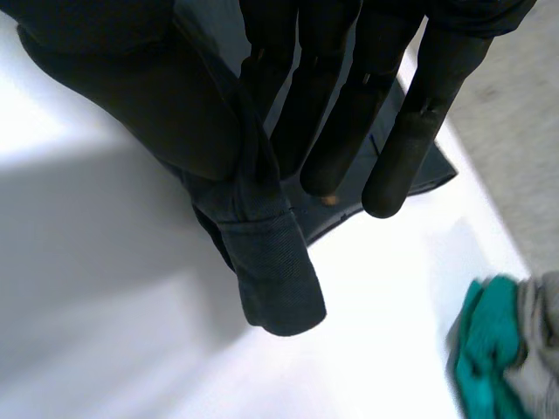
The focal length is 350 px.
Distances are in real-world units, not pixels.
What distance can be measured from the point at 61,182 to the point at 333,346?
177mm

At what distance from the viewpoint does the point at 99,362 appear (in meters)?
0.137

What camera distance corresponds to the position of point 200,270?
7.02 inches

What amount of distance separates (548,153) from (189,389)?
628mm

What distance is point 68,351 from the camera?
0.434 feet

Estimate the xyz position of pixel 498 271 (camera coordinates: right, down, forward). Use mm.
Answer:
(312, 91, 480)

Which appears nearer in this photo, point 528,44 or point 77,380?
point 77,380

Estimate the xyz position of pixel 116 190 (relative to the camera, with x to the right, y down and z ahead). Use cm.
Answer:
(-7.7, -0.8, 16.6)

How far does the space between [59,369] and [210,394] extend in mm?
64

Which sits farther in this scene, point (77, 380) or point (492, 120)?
point (492, 120)

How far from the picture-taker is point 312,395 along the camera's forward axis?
7.62 inches

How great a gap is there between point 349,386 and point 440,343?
13.1cm

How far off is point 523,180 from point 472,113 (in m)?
0.139

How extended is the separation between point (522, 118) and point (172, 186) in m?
0.593

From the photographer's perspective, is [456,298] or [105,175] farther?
[456,298]

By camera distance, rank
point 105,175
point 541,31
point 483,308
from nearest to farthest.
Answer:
point 105,175
point 483,308
point 541,31

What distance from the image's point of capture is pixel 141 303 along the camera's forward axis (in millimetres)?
155

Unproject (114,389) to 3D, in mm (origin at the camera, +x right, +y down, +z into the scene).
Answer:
(-65, 74, 138)

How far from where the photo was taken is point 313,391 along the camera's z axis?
19.5cm

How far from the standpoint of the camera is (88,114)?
17.1 cm

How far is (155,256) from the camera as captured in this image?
0.547ft

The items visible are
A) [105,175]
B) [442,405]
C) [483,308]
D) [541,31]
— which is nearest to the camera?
[105,175]

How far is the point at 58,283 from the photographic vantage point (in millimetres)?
139
